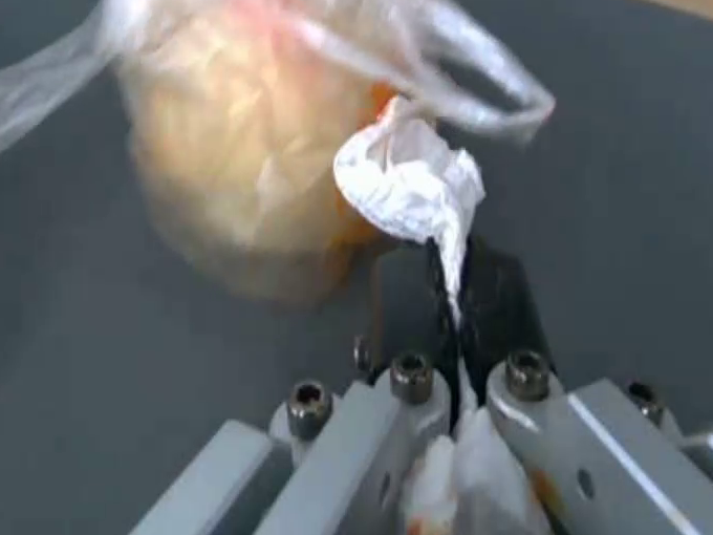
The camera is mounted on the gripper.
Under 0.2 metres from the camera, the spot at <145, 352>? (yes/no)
yes
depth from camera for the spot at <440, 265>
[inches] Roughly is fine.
roughly 5 inches
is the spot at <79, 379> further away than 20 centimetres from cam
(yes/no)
no
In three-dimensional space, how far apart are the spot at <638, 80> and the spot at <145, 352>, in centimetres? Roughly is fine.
roughly 17 centimetres
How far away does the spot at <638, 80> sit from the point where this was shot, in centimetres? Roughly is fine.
roughly 17 centimetres
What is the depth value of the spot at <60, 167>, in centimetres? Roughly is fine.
roughly 16 centimetres
